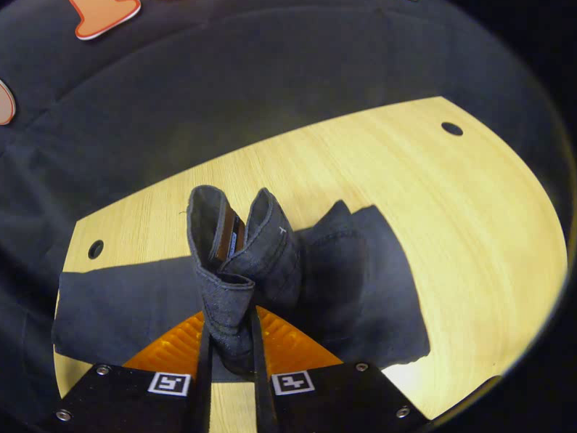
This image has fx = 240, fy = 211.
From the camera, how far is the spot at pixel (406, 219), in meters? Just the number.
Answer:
0.33
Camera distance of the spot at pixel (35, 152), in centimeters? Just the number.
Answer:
28
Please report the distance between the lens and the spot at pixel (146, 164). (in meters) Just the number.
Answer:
0.44
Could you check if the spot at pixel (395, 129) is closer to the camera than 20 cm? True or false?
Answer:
False.
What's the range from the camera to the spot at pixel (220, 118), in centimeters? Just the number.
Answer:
40
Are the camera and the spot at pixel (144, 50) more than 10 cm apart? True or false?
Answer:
True.
